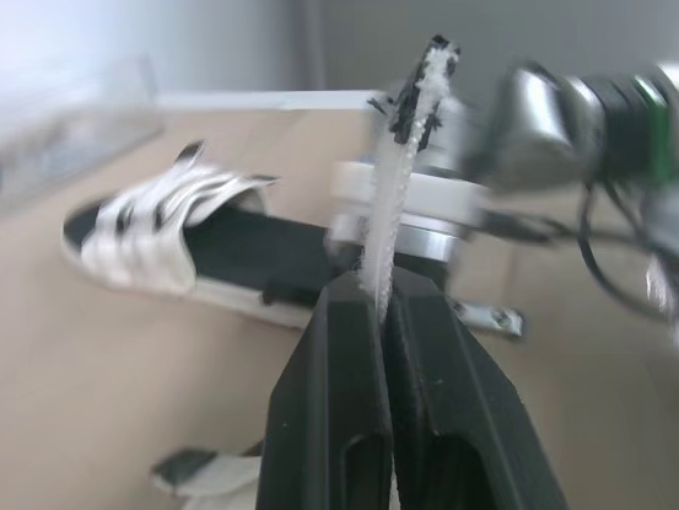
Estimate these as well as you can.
Prompt: What's the distance from my viewpoint to the white strap at (x=411, y=130)? Spell it out.
Response: three inches

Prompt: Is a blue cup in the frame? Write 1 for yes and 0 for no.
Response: 0

Prompt: Figure out whether pixel (x=120, y=290) or pixel (x=422, y=219) is nearer the camera.
Response: pixel (x=422, y=219)

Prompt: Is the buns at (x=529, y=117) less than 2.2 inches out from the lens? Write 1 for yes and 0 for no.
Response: not visible

Prompt: Estimate the camera's range to pixel (x=572, y=111). Spell it out.
Response: eleven inches

